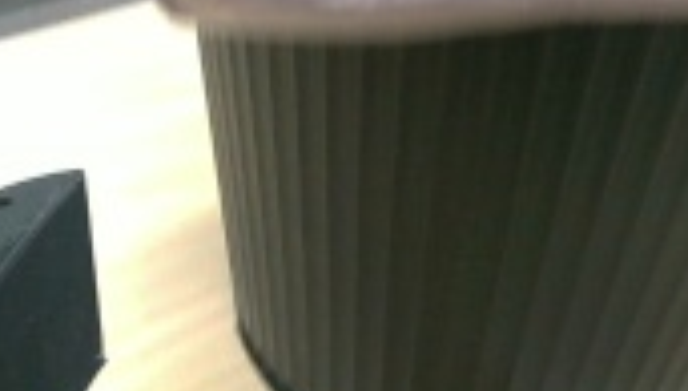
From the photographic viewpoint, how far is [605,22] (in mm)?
166

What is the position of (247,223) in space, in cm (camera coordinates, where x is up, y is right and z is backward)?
(-0.8, -2.9, -26.8)

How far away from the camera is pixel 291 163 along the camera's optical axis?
0.738ft

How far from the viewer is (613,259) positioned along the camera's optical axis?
0.685 ft

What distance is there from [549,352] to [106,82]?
11.84 inches

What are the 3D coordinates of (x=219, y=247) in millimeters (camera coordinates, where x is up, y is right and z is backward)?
(-21, -51, -363)

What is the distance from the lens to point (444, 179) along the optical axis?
0.200 metres

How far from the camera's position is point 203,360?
0.317 metres

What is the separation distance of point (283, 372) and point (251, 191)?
0.244 ft

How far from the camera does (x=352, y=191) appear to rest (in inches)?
8.49

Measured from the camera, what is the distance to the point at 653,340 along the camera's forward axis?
235 mm

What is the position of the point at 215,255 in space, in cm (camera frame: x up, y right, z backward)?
(-2.4, -5.2, -35.9)

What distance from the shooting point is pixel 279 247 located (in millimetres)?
254

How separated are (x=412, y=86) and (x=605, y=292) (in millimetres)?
76

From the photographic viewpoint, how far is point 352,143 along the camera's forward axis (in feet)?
0.675

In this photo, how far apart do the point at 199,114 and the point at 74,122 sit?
0.197ft
